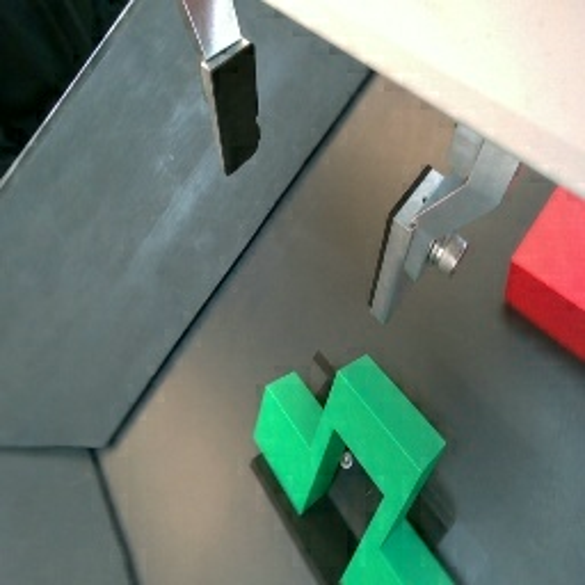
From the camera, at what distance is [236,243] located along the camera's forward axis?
387mm

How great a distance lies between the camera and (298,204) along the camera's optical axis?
385 mm

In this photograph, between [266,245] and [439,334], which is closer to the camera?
[439,334]

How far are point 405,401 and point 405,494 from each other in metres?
0.041

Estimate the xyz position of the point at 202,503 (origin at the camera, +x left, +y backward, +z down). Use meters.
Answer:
(0.077, -0.326, 0.146)

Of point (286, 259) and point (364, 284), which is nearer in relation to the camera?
point (364, 284)

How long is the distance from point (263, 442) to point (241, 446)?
5.6cm

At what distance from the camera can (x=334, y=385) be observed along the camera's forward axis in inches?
8.54

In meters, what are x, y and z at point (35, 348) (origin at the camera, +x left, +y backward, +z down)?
(0.260, -0.367, 0.044)

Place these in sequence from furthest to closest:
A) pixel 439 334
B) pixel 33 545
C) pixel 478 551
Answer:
pixel 33 545 → pixel 439 334 → pixel 478 551

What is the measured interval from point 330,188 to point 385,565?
0.862 feet

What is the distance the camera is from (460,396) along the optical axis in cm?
26.8

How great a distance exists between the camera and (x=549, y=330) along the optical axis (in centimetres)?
25.0

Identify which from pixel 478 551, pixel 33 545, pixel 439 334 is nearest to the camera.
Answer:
pixel 478 551

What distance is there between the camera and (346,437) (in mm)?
215

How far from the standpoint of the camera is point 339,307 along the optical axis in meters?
0.330

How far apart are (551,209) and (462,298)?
7.9cm

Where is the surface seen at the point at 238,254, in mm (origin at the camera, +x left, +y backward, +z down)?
(52, -396, -31)

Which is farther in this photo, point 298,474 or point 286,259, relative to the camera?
point 286,259

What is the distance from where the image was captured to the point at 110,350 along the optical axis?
0.377 meters

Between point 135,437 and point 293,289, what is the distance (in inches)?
8.15

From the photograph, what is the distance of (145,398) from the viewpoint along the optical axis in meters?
0.390

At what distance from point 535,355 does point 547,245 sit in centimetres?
6.6
